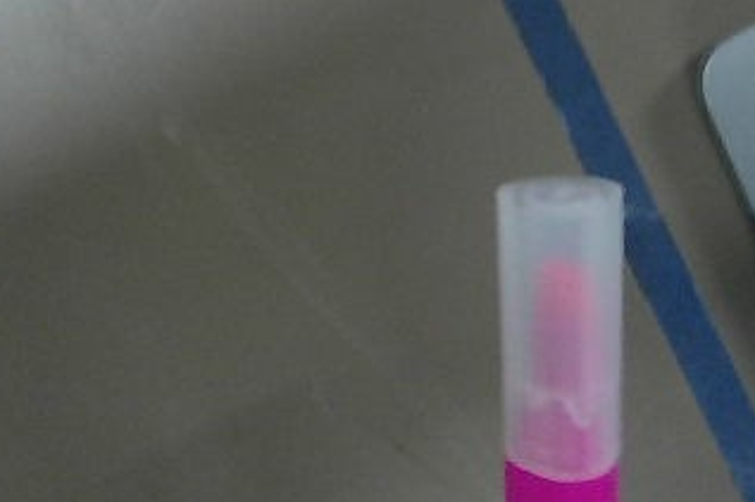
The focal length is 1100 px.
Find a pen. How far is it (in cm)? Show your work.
Location: (558, 224)
Opposite edges: (506, 478), (618, 478)
Span in pixels = 618 - 506 = 112 px
True span ≈ 1.4 cm
Depth = focal length * true span / span in pixels = 1100 * 1.4 / 112 = 13.8 cm
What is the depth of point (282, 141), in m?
0.215
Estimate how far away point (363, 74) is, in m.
0.213
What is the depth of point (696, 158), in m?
0.218
